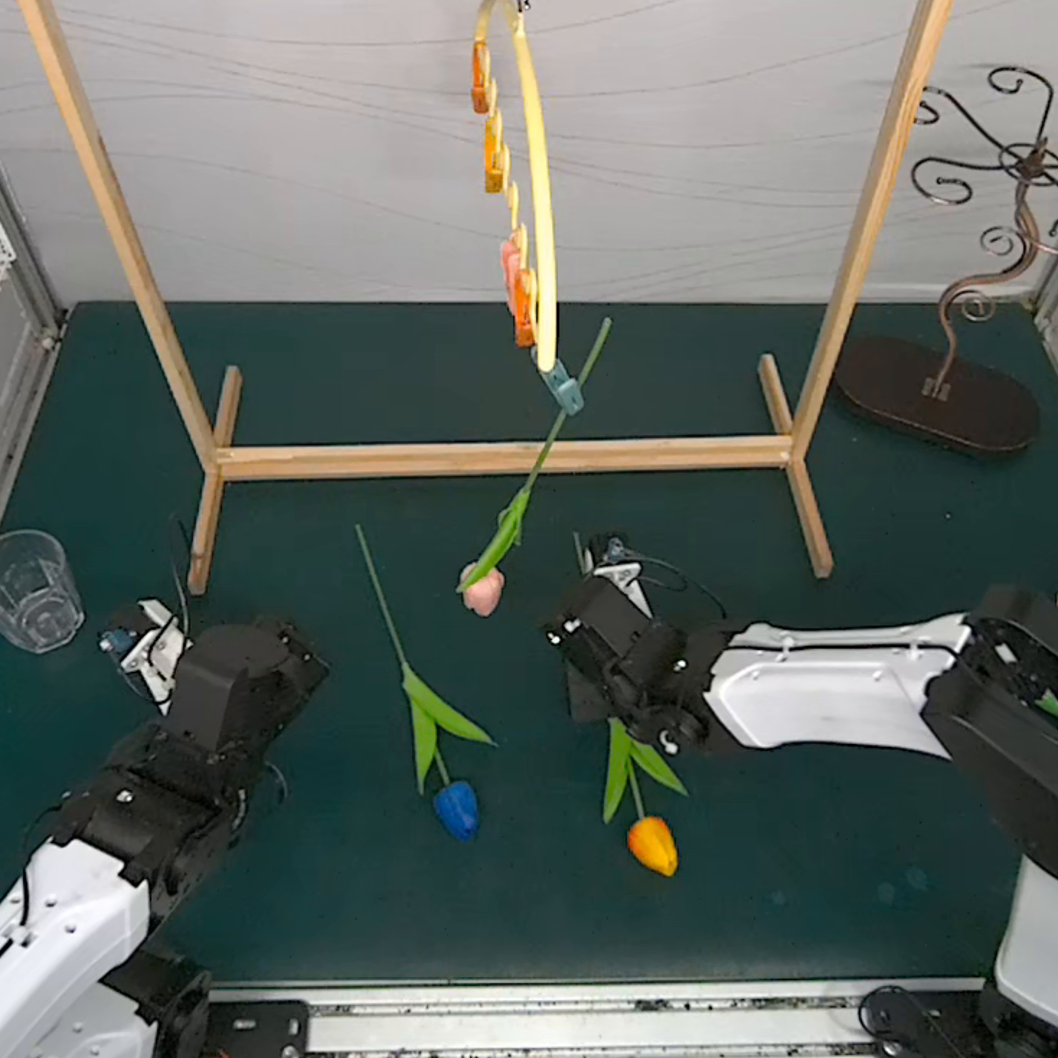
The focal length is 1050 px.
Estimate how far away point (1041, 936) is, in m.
0.595
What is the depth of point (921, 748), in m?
0.546
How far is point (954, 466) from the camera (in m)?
1.109
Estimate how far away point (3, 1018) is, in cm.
48.9
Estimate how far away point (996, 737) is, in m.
0.487
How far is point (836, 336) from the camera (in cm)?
93.9
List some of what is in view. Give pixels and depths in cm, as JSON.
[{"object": "blue tulip flower", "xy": [460, 807], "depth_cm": 83.9}, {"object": "brown metal mug tree", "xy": [890, 382], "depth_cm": 114.5}, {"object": "wooden clothes rack", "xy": [786, 454], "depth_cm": 108.1}, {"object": "clear drinking glass", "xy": [30, 594], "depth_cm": 98.8}]
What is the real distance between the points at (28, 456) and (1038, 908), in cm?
98.8
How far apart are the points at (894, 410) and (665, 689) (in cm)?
57.3
